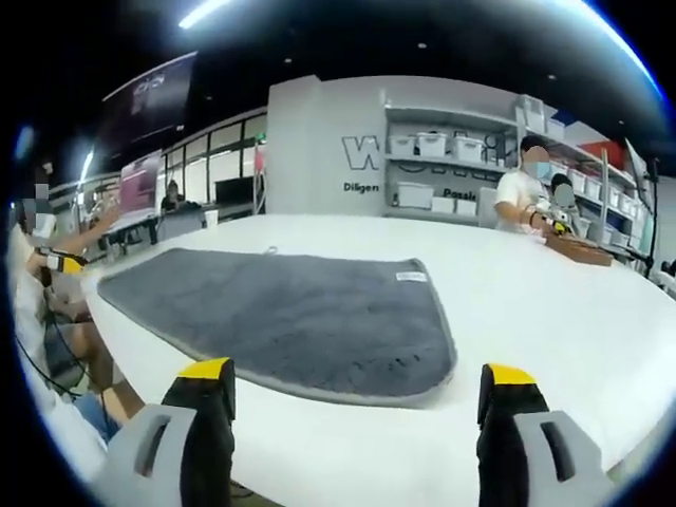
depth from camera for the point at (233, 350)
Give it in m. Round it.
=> 0.19 m
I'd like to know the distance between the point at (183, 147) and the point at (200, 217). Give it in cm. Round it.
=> 387 cm
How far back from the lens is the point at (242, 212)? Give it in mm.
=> 2874 mm
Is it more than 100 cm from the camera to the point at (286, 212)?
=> yes
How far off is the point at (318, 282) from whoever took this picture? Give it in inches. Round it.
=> 14 in
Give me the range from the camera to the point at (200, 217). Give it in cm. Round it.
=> 205 cm
